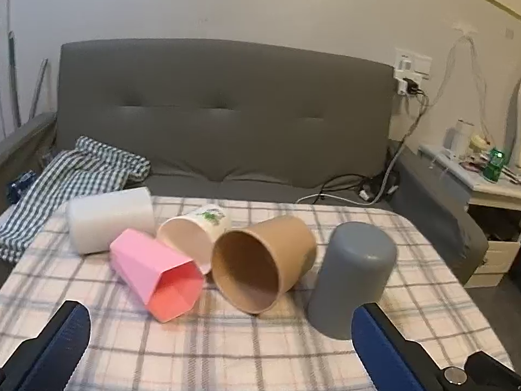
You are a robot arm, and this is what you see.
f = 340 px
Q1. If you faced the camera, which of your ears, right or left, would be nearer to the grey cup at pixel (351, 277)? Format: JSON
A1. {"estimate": "left"}

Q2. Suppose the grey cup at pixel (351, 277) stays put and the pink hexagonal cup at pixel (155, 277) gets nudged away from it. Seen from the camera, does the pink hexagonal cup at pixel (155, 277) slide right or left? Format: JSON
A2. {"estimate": "left"}

